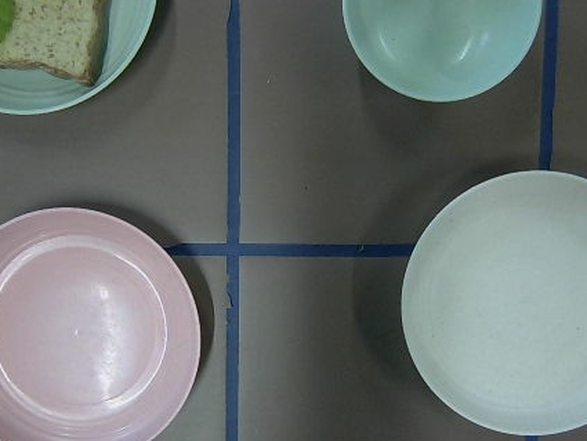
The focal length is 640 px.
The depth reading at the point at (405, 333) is 481 mm.
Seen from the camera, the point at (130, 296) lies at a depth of 510 mm.
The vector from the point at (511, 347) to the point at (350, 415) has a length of 139 mm.
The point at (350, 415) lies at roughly 518 mm from the camera.
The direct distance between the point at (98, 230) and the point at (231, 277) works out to 111 mm.
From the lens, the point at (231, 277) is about 513 mm away.
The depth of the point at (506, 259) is 505 mm.
